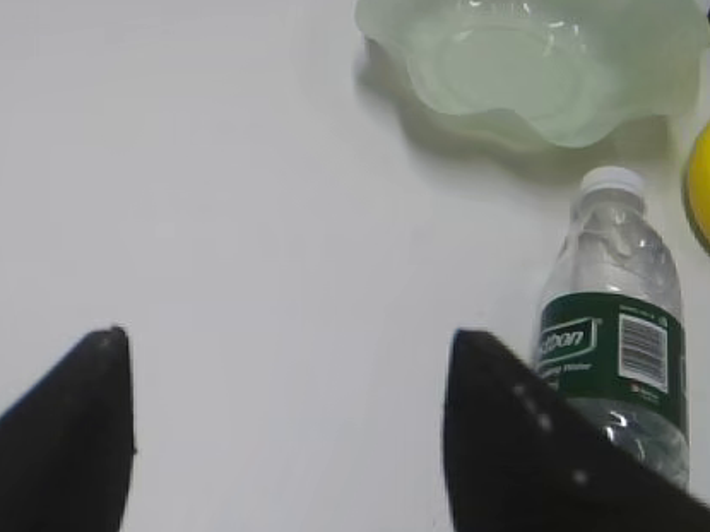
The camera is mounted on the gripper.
Prompt: Tell me how far into the scene the bottle at pixel [615, 332] sits, measured from the camera.
Response: It's about 0.336 m away.

Prompt: Give the horizontal offset in the image from the fingertips to the bottle at pixel [615, 332].
Response: Roughly 0.133 m right.

